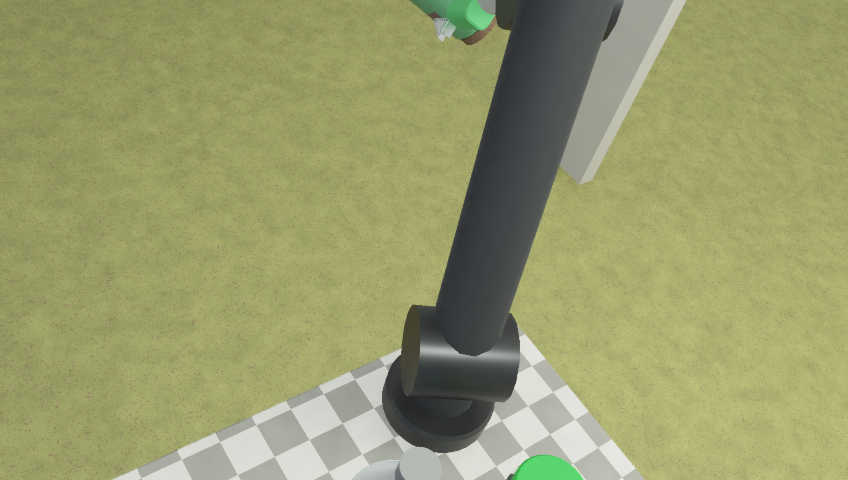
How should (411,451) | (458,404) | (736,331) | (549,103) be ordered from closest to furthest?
(411,451), (549,103), (458,404), (736,331)

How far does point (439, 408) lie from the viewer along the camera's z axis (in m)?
0.882

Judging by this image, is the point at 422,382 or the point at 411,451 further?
the point at 422,382

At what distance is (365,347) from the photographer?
6.779 feet

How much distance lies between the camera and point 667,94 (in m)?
3.198

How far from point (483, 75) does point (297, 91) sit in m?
0.729

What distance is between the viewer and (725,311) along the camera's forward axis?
2.451 metres

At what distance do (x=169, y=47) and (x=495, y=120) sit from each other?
2272mm

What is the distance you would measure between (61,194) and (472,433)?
1.688 metres

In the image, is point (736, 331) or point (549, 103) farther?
point (736, 331)

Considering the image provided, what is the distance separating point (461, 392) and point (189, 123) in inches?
74.08

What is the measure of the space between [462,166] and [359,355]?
2.768 feet

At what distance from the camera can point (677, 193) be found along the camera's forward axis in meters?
2.787

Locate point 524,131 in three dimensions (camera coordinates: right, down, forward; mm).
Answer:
(85, -92, 677)

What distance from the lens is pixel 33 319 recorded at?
75.05 inches

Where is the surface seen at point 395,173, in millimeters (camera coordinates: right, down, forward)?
(-90, -211, 2531)

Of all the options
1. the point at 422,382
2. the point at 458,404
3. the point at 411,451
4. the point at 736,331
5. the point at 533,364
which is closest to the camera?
the point at 411,451

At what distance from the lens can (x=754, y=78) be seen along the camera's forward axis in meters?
3.439

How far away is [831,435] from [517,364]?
1.783m

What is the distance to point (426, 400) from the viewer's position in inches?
34.76

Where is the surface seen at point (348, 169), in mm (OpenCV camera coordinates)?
(-236, -221, 2495)

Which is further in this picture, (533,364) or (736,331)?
(736,331)

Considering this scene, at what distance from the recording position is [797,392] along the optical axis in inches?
90.44
